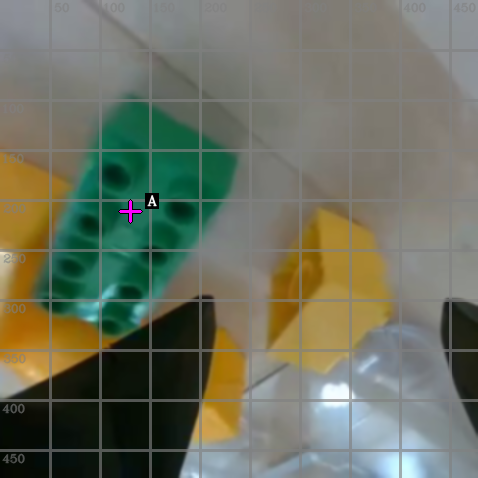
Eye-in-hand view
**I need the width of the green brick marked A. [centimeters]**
3.1 cm

